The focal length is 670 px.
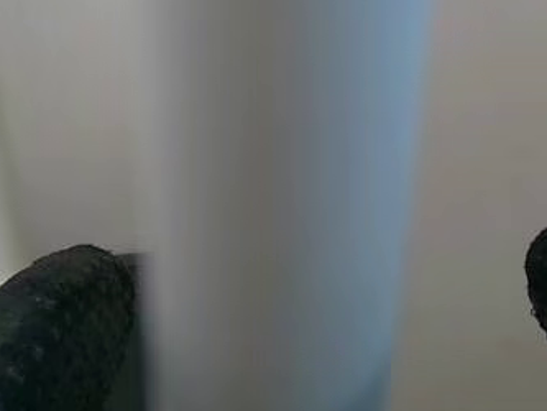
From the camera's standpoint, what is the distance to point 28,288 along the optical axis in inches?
3.50

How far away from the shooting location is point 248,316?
0.085 m

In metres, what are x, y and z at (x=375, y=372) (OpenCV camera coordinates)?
(0.013, 0.022, 0.088)

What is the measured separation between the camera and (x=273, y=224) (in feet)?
0.254

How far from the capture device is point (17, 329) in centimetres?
7.2

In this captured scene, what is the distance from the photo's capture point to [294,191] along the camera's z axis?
0.252ft

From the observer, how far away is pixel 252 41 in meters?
0.073

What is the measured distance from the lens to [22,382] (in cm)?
6.5

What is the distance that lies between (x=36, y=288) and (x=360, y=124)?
0.046 meters

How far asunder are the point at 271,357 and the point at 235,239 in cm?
1.6

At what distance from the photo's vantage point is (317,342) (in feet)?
0.269

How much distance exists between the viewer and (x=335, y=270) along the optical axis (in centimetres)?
8.0

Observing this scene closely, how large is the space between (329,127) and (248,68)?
1.1cm

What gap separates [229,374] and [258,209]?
2.7 centimetres

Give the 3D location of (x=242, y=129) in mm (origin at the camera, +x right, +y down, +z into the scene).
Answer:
(-4, -9, 78)

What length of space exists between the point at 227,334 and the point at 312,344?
0.044ft

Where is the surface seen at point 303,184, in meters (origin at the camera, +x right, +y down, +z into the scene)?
(0.003, -0.002, 0.077)
